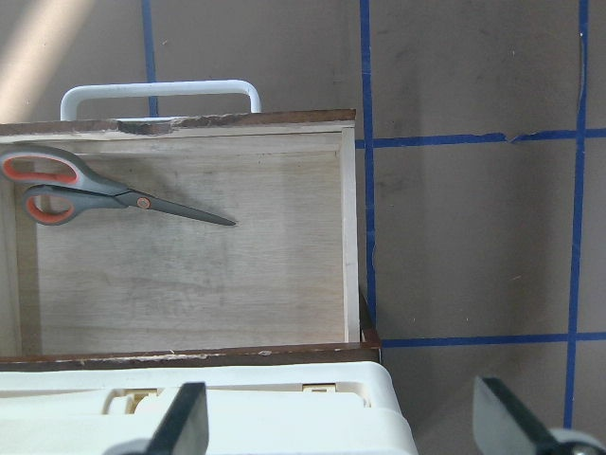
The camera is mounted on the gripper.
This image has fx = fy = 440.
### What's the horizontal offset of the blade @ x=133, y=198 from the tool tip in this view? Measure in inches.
Left: 6.3 in.

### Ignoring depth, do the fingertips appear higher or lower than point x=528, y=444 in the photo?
Higher.

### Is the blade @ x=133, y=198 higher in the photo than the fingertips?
Yes.

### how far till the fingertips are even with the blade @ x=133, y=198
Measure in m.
0.224 m.

